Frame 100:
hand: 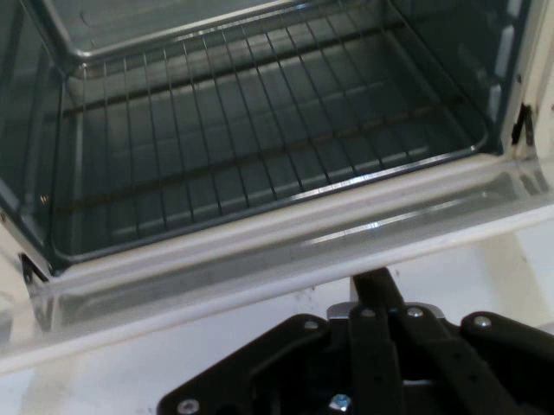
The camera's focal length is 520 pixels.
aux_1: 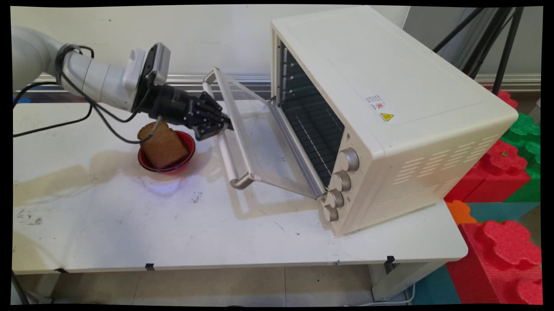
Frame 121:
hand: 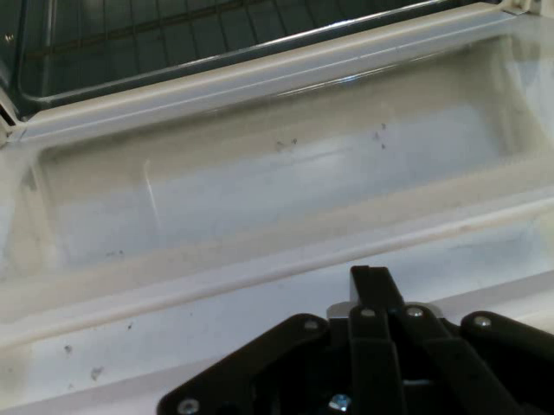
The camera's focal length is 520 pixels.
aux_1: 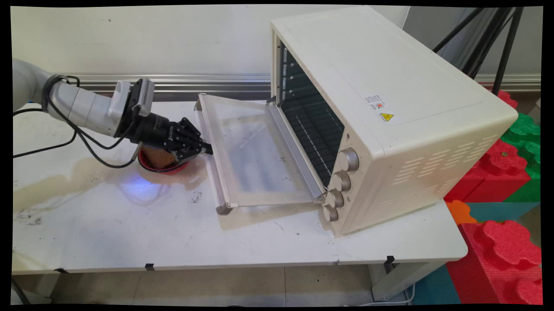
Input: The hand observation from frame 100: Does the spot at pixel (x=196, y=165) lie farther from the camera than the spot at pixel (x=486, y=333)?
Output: yes
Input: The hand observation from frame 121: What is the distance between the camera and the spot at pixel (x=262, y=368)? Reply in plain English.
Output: Approximately 0.114 metres.
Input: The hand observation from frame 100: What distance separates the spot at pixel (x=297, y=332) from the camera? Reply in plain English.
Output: Its depth is about 0.129 metres.
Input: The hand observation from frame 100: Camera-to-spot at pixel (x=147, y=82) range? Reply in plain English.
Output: Close to 0.573 metres.
